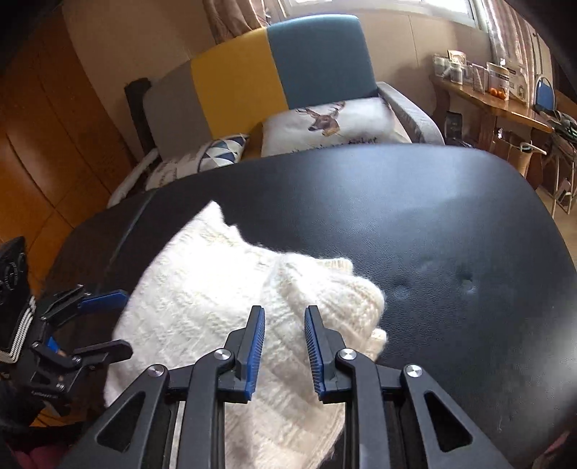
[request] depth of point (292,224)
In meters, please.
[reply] Looks like 0.331 meters.
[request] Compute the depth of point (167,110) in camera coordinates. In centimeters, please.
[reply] Its depth is about 88.3 centimeters.
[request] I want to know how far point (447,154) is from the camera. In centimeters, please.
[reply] 33.4 centimeters or so.
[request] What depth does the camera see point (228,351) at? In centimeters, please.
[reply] I'd estimate 8.1 centimeters.
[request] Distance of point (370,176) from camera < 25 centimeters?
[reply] no
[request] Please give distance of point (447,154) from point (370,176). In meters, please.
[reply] 0.200 meters or so.
